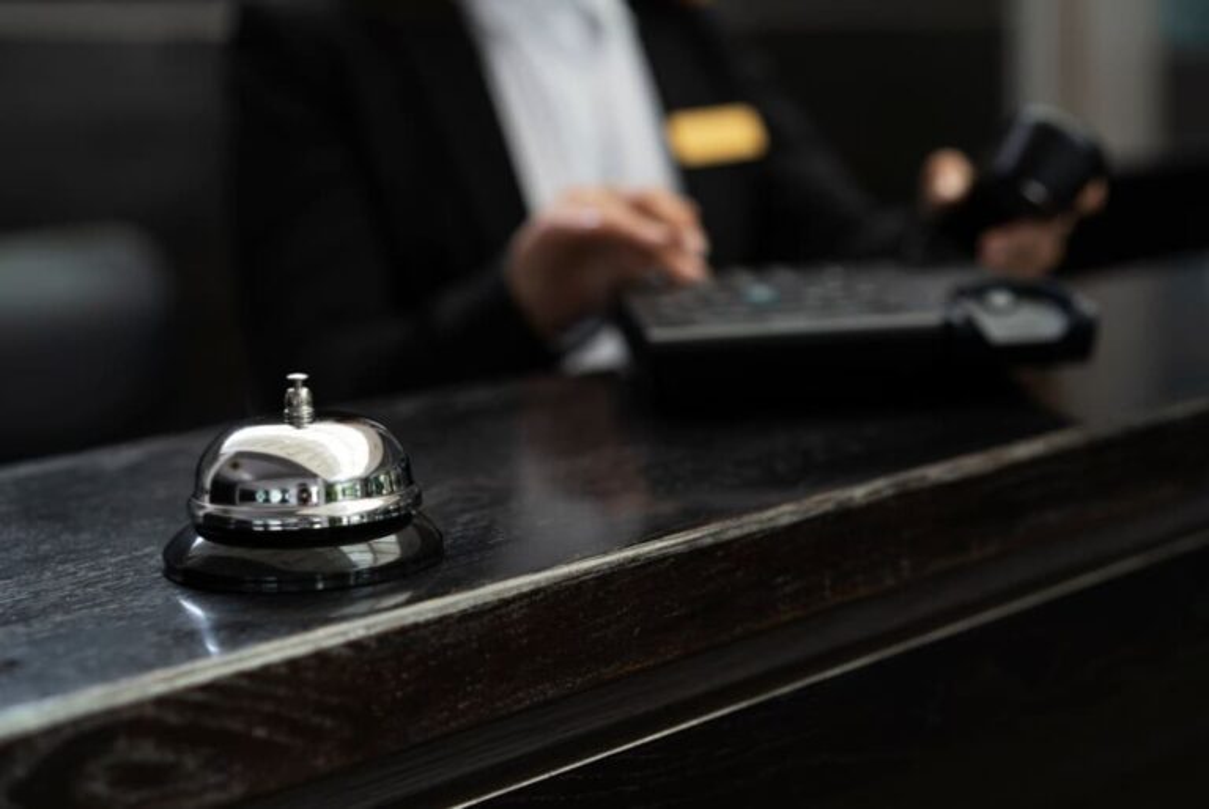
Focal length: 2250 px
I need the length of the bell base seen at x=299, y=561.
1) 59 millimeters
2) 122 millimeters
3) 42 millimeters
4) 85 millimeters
4)
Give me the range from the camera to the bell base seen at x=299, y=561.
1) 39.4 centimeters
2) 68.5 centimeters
2)
